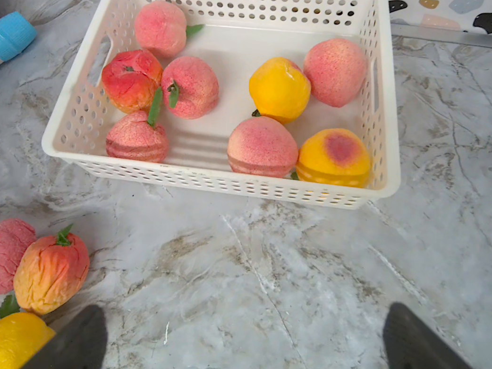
Operator: Which half of the picture (left or right) would you mask so that the pink peach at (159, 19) stays visible?
Robot: Right
Operator: Which side of the image centre is crowded by the pink peach, right or left?
Robot: Left
